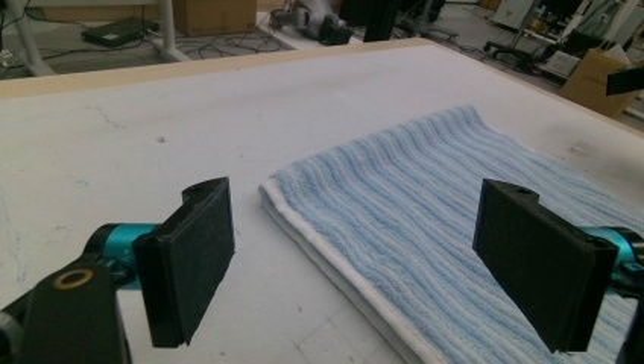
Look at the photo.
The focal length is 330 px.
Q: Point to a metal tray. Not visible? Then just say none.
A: none
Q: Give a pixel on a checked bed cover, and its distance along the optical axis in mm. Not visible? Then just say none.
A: none
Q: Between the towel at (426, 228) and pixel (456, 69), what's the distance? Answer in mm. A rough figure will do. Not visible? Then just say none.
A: 391 mm
